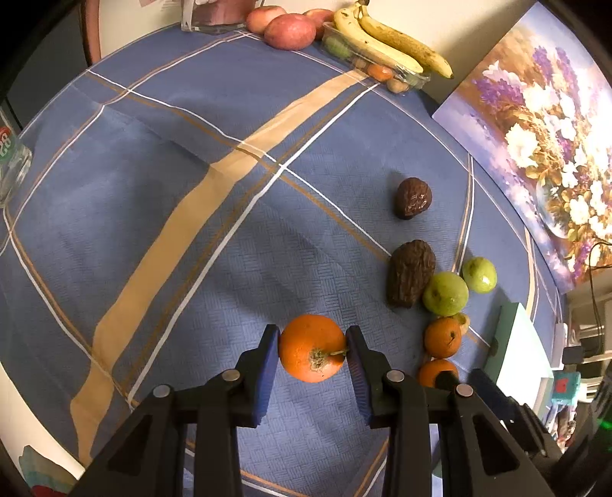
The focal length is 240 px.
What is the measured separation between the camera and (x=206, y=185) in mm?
157

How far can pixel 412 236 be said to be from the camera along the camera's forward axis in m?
0.204

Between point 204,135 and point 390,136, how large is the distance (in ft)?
0.666

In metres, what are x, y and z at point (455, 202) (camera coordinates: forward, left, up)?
(0.240, -0.179, 0.081)

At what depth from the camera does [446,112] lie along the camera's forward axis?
27.2 cm

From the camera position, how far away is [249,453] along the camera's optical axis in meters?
0.121

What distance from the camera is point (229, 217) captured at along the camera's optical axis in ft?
0.517

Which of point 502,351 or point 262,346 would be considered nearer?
point 262,346

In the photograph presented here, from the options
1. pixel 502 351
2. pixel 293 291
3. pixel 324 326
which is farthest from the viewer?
pixel 502 351

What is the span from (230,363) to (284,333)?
0.056 m

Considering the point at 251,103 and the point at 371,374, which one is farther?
the point at 251,103

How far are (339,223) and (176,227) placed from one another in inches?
4.86

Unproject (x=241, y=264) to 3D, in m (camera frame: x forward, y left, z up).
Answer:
(0.153, 0.046, 0.003)

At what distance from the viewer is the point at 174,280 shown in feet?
0.450

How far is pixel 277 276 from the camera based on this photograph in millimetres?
159

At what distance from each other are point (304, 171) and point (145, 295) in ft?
0.507

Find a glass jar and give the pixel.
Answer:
[11,164]

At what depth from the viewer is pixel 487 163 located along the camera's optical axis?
11.63 inches
